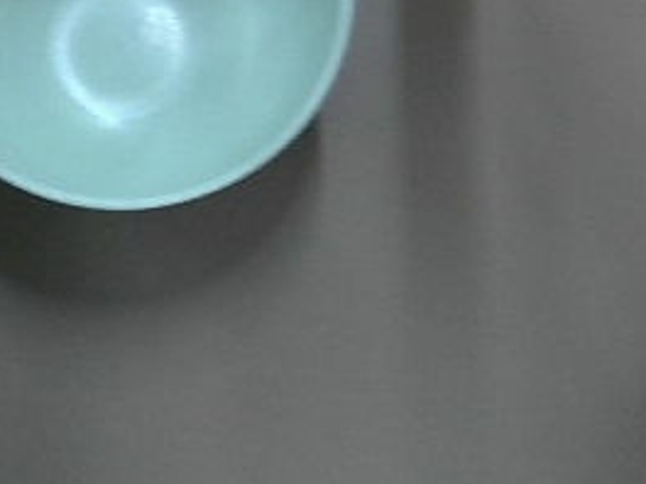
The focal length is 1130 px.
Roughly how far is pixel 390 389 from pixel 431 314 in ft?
0.095

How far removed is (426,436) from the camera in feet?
1.240

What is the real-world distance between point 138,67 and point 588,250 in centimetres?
16.5

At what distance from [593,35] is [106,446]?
0.219 metres

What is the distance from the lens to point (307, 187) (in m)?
0.384

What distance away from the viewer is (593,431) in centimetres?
38.5

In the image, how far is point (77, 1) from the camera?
37.3 cm

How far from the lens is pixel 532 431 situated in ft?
1.256

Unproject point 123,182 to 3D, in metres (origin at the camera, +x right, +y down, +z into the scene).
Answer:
(-0.062, -0.019, 0.347)

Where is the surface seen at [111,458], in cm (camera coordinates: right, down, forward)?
(-6.8, 7.0, 36.3)

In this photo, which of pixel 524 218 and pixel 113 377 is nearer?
pixel 113 377

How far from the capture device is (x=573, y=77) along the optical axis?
402mm

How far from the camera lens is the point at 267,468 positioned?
1.212ft

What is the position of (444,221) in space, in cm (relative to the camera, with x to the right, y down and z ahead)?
(4.1, -0.7, 38.9)

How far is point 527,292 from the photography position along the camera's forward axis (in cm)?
38.9

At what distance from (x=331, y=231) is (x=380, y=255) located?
0.018 m

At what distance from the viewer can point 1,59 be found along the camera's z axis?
356 millimetres

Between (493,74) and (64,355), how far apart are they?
175mm

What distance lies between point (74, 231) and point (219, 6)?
9.0 cm
